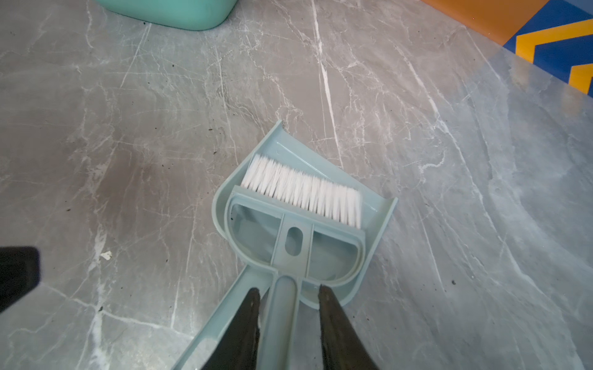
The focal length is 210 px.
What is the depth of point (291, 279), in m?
0.128
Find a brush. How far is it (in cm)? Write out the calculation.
Location: (301, 195)
Opposite edges: (247, 169), (361, 210)
Size in pixels = √((361 - 247)² + (210 - 169)²) = 121 px
Physical size ≈ 10.0 cm
Depth = focal length × physical size / size in pixels = 210 × 10.0 / 121 = 17.4 cm
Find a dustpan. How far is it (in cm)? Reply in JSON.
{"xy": [282, 147], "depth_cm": 19.9}
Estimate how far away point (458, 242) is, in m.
0.187
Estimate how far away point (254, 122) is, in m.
0.214
